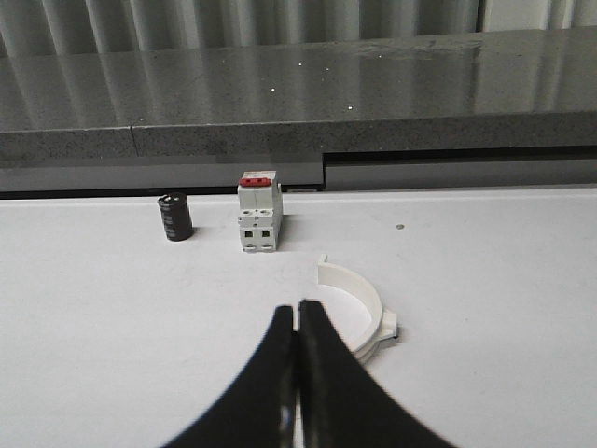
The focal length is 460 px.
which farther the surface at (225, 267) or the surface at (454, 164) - The surface at (454, 164)
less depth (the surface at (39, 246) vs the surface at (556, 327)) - The surface at (556, 327)
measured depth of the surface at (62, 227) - 21.5 inches
